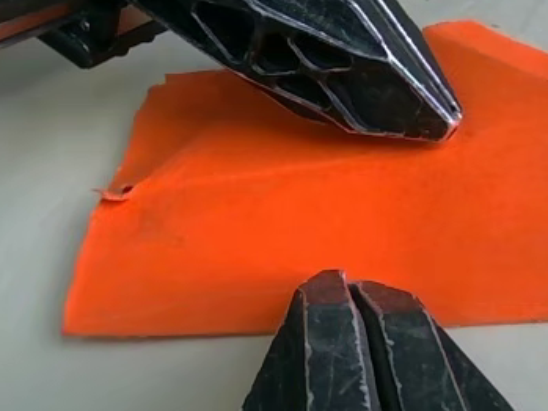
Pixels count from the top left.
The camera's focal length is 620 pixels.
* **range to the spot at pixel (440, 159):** 11.3 centimeters
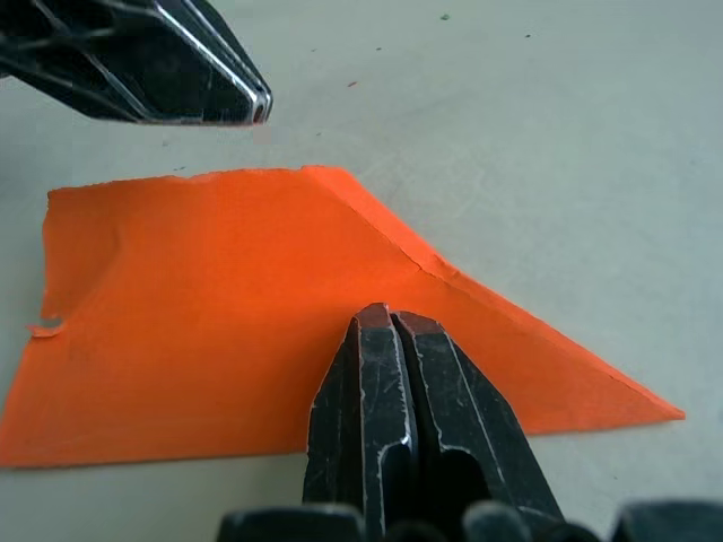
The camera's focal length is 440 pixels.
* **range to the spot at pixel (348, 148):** 16.1 centimeters
